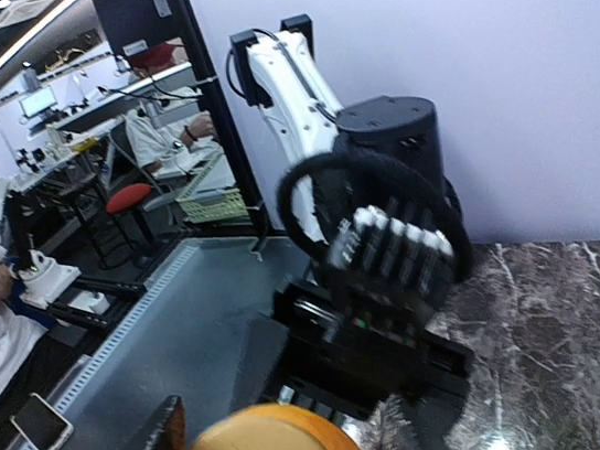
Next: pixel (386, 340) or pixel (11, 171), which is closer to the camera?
Pixel (386, 340).
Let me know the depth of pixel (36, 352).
Approx. 71.3 cm.
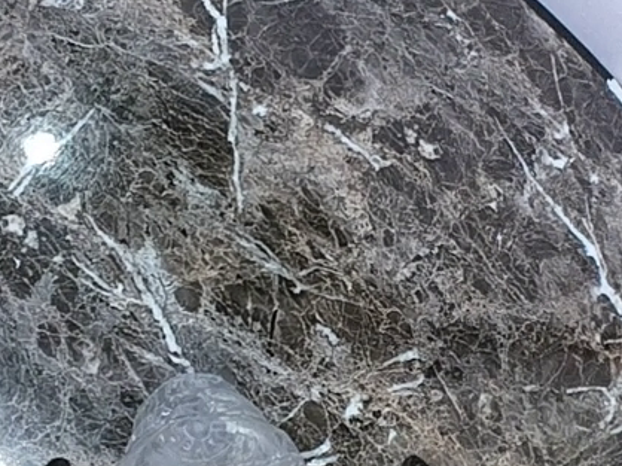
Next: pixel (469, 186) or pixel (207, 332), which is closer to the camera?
Pixel (207, 332).
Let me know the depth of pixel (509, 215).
Approx. 32.6 cm.
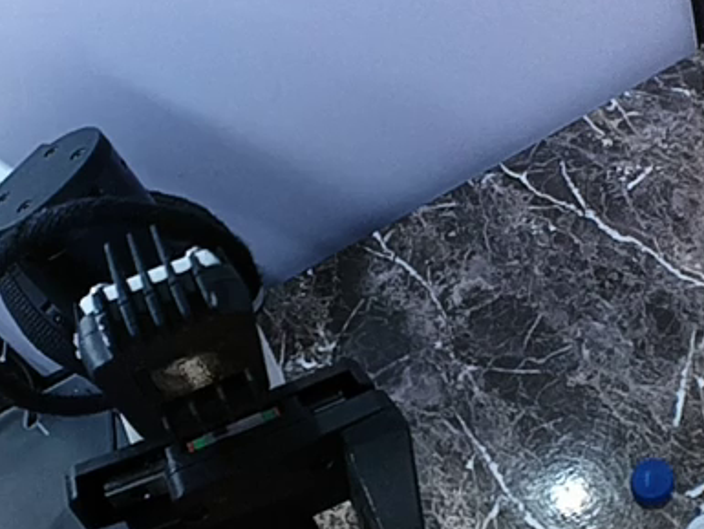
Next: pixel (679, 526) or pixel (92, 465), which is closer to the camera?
Pixel (92, 465).
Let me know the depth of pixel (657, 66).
Approx. 73.6 cm.
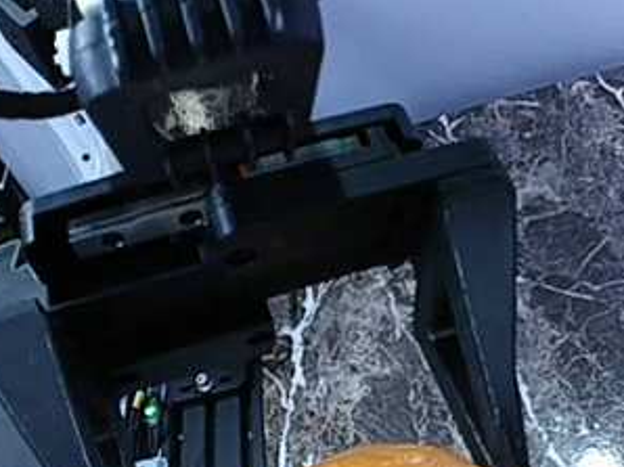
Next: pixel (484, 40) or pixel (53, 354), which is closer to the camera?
Pixel (53, 354).
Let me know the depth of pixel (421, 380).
Approx. 49.4 cm.
